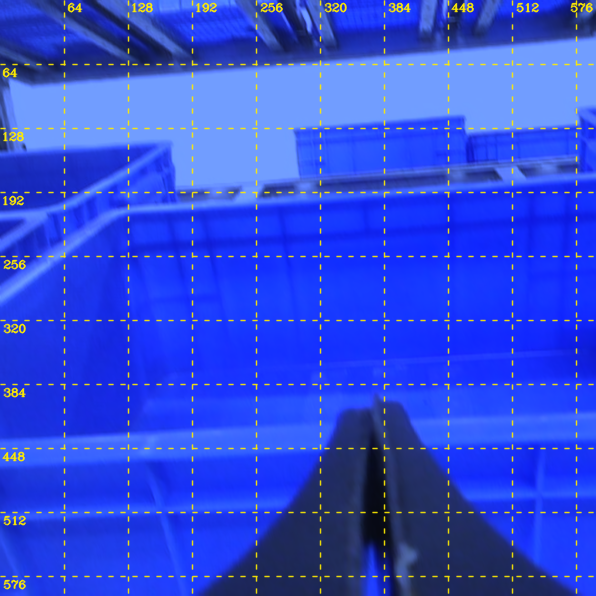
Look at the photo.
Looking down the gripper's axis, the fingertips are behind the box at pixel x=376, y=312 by 396 millimetres.
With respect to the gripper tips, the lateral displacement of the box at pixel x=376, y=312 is 9 millimetres to the right.
